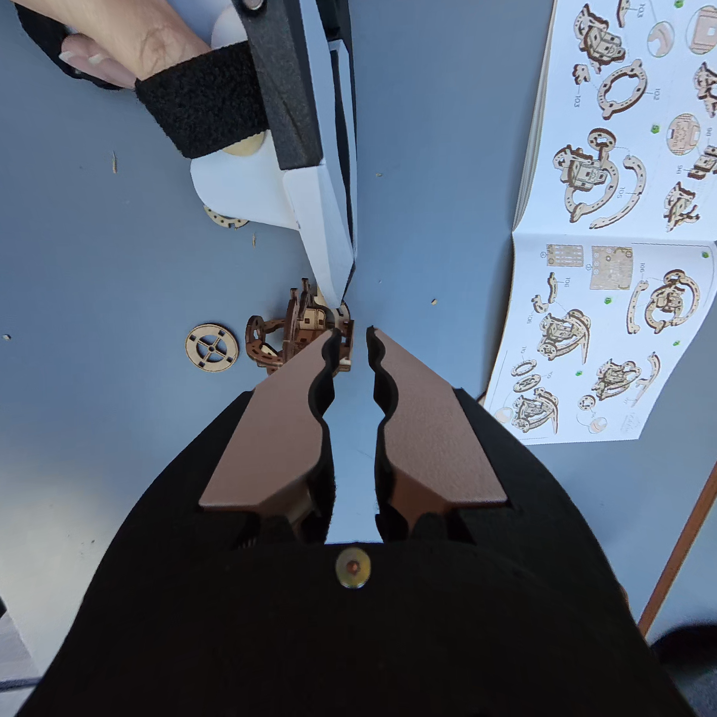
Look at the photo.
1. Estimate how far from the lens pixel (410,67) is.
~14.8cm
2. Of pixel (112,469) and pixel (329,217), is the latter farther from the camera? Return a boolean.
false
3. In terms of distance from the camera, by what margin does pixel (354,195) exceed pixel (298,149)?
~4.4cm
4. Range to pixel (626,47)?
~15.3cm
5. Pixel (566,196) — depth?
~17.0cm
